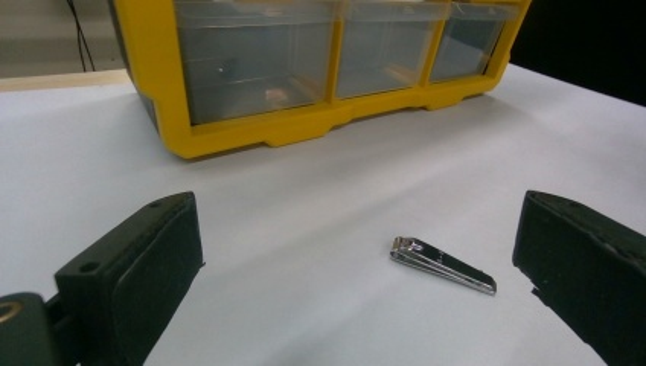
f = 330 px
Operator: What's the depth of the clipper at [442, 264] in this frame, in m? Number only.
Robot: 0.179
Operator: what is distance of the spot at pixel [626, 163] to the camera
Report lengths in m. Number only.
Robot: 0.317
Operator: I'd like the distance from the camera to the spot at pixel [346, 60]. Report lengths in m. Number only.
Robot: 0.279
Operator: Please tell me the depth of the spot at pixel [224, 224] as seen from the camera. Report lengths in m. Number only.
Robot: 0.195
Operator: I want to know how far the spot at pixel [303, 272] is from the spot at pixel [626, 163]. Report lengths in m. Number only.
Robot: 0.342
